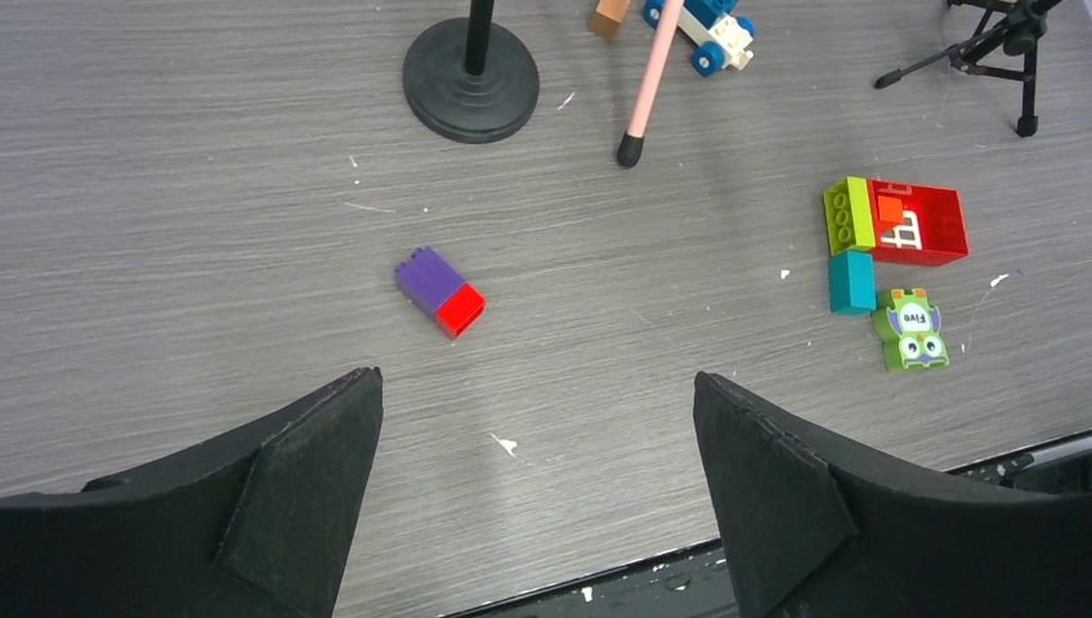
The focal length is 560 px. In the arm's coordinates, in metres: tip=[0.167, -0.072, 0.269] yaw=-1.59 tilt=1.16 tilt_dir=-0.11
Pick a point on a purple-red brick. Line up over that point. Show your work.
Purple-red brick: pixel (441, 292)
Spot straight below the gripper: (467, 436)
Gap right in the image ≈ -0.024 m
Gap up in the image ≈ 0.095 m
Image right, in the arm's axes = (cos(yaw), sin(yaw)) = (cos(-1.59), sin(-1.59)) = (-0.019, -1.000)
Image up, in the arm's axes = (-sin(yaw), cos(yaw)) = (1.000, -0.019)
Move = gap right · image right + gap up · image up = -0.024 · (-0.019, -1.000) + 0.095 · (1.000, -0.019) = (0.095, 0.022) m
Goal = tip + move = (0.167, -0.072) + (0.095, 0.022) = (0.262, -0.050) m
Distance to move = √(0.095² + 0.022²) = 0.098 m
Lined up before moving (within 0.02 m)? 0.098 ≥ 0.02, so no
